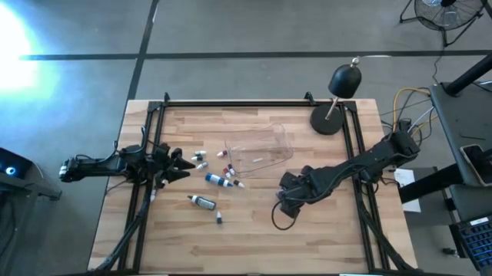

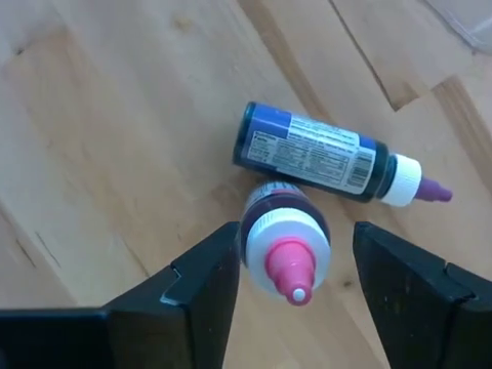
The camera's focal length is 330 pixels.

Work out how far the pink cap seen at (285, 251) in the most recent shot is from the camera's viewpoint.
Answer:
112 millimeters
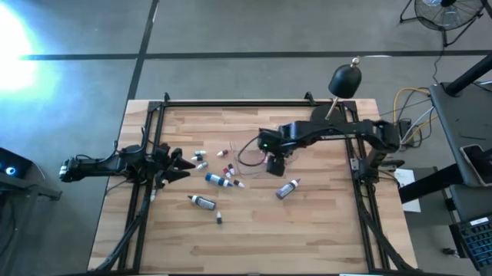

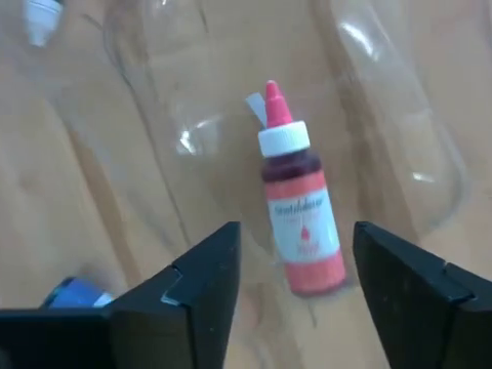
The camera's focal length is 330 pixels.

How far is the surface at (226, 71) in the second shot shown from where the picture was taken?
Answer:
195 millimeters
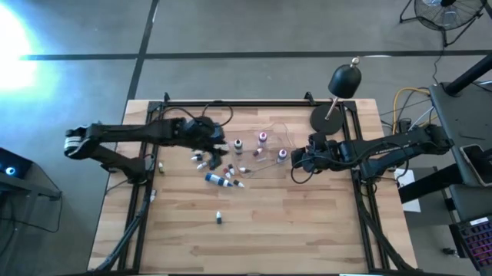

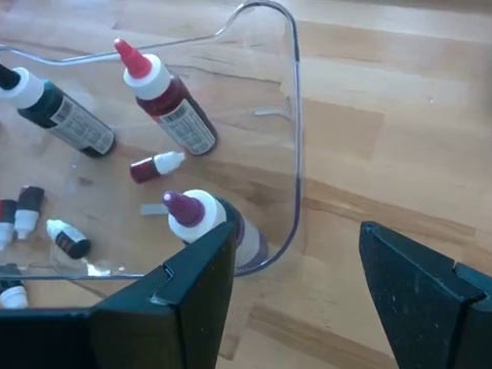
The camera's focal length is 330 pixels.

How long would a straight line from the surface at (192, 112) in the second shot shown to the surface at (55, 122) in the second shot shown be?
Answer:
79 millimeters
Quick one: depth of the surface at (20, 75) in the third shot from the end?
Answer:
208 millimeters
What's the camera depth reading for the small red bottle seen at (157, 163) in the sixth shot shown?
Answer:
306 millimeters
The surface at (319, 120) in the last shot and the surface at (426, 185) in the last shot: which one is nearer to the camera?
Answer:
The surface at (426, 185) in the last shot
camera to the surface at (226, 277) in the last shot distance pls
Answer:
92 millimeters
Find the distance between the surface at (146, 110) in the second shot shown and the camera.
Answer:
199 millimeters
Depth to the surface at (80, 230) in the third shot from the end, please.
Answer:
220 millimeters
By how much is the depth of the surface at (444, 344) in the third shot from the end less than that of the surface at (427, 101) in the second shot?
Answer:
131 millimeters
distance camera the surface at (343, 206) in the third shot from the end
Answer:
216 millimeters
